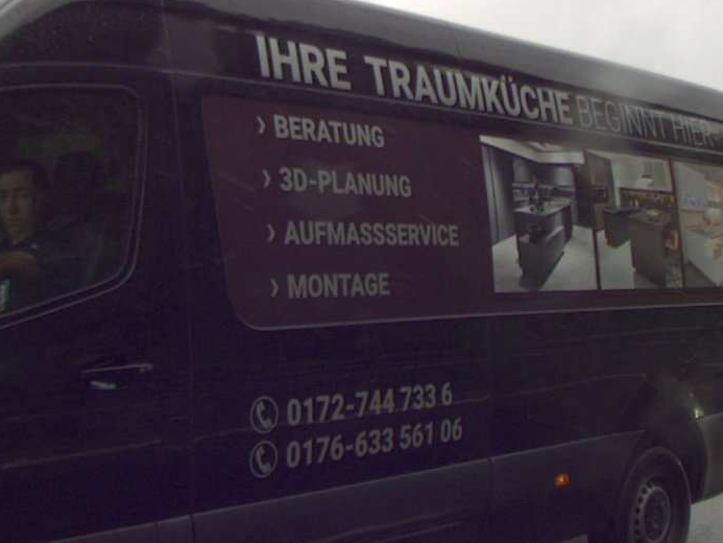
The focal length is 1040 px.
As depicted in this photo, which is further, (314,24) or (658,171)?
(658,171)

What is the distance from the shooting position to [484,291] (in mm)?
4384

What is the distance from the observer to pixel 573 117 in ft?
16.1

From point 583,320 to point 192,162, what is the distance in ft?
6.62

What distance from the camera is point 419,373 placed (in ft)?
12.7

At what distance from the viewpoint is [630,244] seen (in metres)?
5.18

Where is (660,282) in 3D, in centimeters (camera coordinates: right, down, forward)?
(149, 5, 533)

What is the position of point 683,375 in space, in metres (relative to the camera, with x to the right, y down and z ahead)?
(1.60, 0.50, 5.33)

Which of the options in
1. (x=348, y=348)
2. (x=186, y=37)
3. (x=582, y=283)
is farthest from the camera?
(x=582, y=283)

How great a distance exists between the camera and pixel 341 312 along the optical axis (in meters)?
3.77

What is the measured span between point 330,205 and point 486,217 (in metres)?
0.92

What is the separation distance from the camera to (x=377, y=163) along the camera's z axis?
3951 millimetres

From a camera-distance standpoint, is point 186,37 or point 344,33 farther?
point 344,33

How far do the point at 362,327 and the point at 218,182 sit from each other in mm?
764

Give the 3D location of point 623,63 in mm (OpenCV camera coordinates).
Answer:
(1291, -995, 5273)

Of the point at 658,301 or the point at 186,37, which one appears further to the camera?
the point at 658,301

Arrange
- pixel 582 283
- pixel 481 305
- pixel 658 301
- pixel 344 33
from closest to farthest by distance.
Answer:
pixel 344 33, pixel 481 305, pixel 582 283, pixel 658 301

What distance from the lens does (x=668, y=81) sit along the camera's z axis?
18.4ft

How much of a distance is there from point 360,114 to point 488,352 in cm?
109

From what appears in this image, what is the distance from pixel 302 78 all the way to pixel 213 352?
1.00 m

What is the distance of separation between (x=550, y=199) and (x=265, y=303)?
1.78 metres

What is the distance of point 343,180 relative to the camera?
12.6 ft

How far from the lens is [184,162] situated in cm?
365
